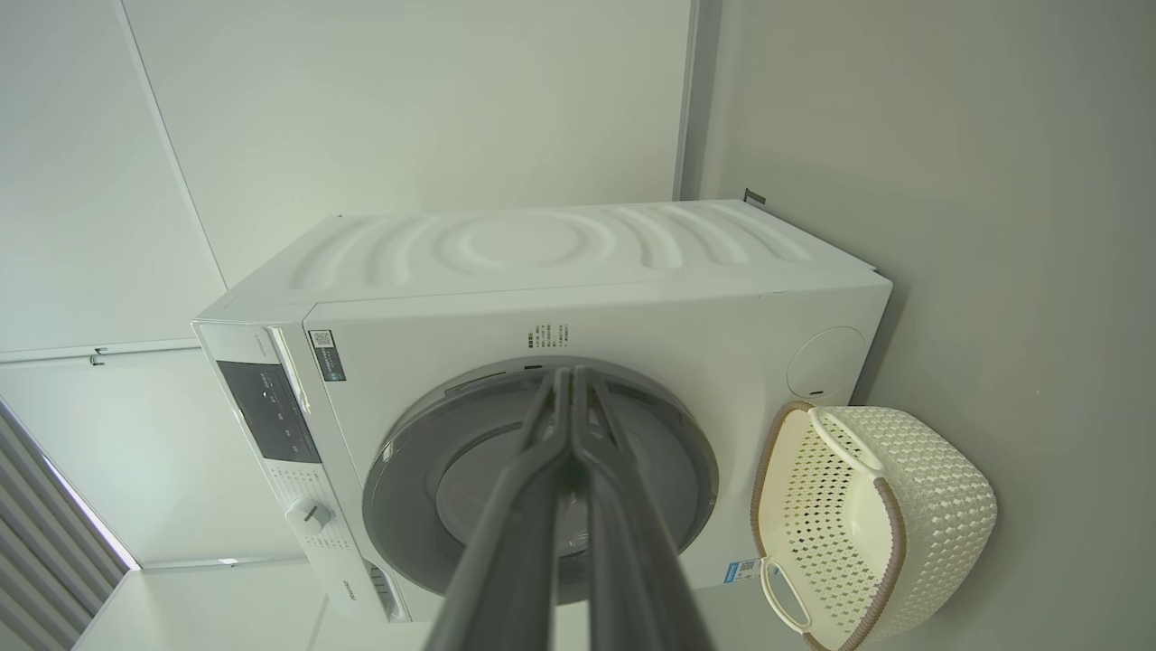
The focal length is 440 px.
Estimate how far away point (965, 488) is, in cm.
42.8
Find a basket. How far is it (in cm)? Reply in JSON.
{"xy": [940, 505], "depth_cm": 41.2}
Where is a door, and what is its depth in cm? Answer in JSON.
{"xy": [407, 488], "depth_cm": 56.4}
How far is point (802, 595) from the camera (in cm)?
58.5
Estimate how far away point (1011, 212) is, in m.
0.404
